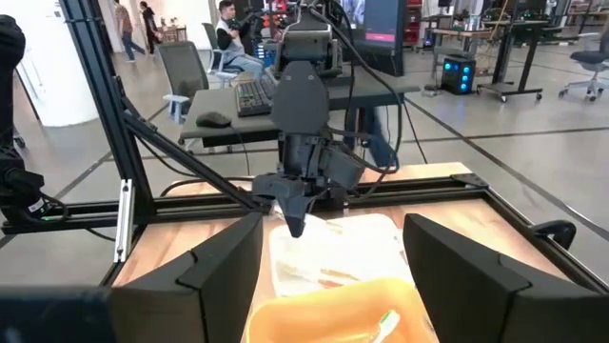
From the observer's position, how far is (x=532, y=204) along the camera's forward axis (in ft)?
7.045

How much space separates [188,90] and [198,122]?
7.195 feet

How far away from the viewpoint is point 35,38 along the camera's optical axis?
331.2cm

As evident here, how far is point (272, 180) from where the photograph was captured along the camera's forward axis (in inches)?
13.79

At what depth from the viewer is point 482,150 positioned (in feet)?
9.543

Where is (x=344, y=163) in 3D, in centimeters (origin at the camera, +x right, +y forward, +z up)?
(5.2, 39.4, 1.2)

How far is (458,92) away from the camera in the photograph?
4357 millimetres

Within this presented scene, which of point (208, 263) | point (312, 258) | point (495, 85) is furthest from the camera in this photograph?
point (495, 85)

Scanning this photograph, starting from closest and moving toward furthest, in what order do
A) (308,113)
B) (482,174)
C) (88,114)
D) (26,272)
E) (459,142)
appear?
(308,113)
(26,272)
(482,174)
(459,142)
(88,114)

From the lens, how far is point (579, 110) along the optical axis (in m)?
3.646

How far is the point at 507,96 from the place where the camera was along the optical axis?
4195 millimetres

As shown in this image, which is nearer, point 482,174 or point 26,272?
point 26,272

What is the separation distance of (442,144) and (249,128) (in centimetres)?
259.8

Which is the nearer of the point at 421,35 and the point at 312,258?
the point at 312,258

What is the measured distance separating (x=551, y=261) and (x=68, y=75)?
450.8cm

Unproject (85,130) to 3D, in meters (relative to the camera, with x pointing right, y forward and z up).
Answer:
(-2.595, 3.634, 0.509)

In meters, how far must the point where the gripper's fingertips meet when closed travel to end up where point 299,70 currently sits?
0.244

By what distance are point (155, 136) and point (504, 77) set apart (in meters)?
4.991

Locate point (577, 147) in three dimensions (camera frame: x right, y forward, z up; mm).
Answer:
(2557, 2871, 242)

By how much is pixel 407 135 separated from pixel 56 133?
395.5cm

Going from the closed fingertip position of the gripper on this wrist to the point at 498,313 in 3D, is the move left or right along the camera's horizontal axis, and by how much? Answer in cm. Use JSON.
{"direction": "right", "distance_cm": 2.8}

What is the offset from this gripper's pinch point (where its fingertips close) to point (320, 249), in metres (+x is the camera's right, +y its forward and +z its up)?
(0.016, 0.401, -0.107)

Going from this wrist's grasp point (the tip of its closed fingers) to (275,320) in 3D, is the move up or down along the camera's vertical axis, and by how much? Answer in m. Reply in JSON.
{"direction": "down", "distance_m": 0.156}

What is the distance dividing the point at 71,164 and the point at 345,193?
10.238ft

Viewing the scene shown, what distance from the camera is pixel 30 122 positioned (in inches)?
146.06

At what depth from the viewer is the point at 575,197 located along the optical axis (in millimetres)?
2197

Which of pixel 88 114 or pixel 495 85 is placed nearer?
pixel 88 114
